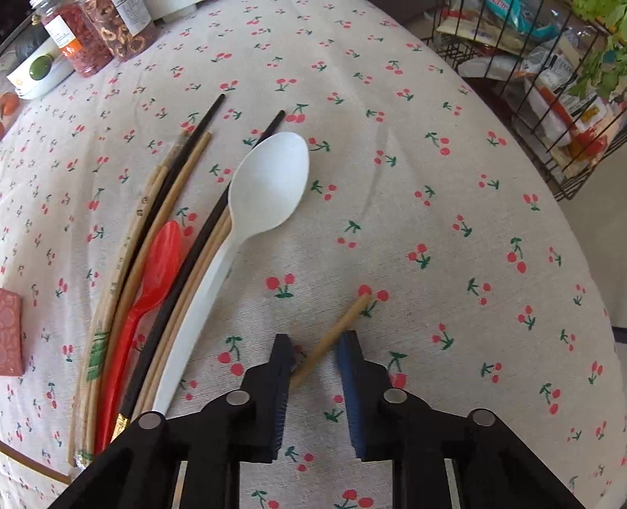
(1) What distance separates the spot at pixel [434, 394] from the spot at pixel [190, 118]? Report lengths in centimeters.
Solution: 21.9 centimeters
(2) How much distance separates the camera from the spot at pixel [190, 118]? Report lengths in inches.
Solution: 6.7 inches
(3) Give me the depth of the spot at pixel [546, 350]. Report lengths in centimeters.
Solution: 11.0 centimeters
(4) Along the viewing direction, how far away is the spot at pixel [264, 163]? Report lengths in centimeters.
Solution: 13.8 centimeters
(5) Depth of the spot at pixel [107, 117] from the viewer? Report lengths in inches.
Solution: 7.2 inches
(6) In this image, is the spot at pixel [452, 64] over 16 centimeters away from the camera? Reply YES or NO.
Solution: YES
